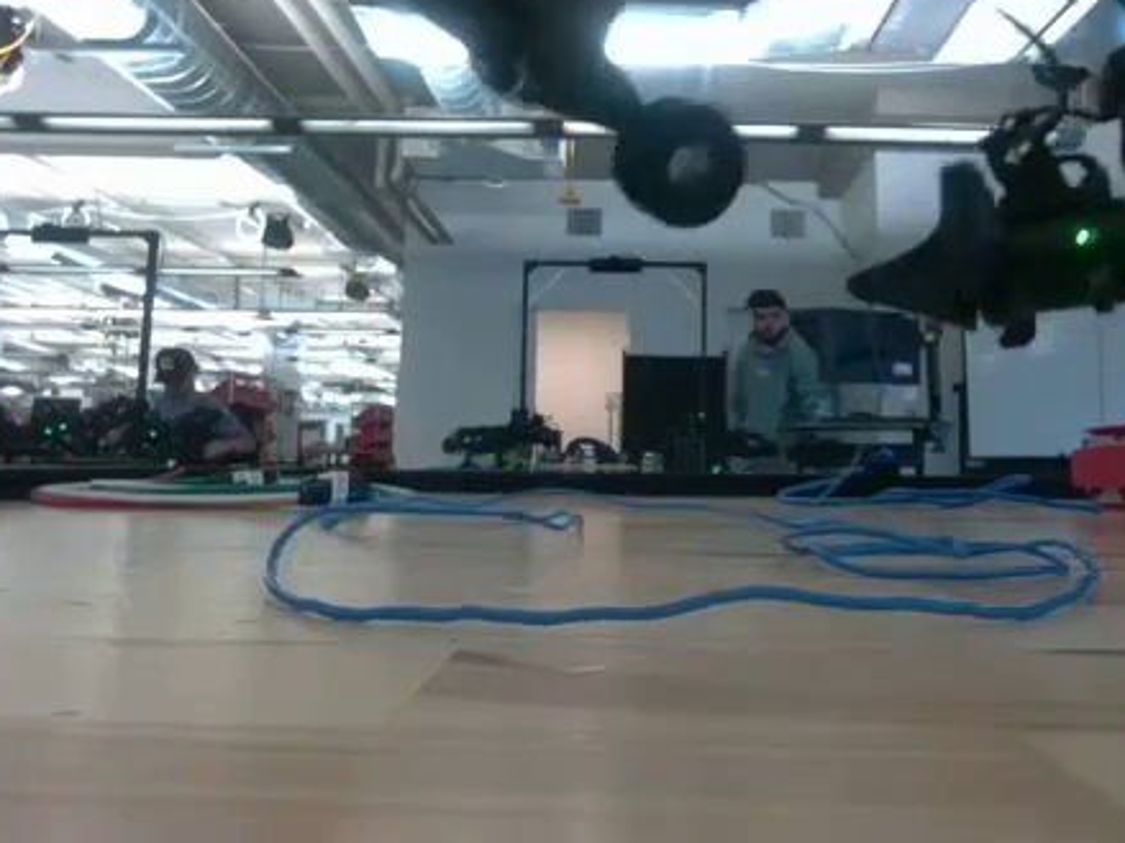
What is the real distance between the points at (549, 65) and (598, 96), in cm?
9.3
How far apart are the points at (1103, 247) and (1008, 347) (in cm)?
12.2
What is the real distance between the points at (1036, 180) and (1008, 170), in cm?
1.8
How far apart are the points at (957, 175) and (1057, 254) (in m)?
0.080
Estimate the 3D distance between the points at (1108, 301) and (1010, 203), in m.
0.075
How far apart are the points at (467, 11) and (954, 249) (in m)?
0.264
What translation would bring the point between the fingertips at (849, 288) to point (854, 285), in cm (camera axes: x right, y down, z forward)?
0.1, -0.1, -0.7
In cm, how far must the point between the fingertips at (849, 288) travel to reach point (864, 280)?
1.4
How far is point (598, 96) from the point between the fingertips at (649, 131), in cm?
4.2
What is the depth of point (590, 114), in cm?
44.4
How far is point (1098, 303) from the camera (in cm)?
46.4
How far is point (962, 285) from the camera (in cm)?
43.3
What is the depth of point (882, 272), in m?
0.517
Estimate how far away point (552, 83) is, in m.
0.358
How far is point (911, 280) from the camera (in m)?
0.504
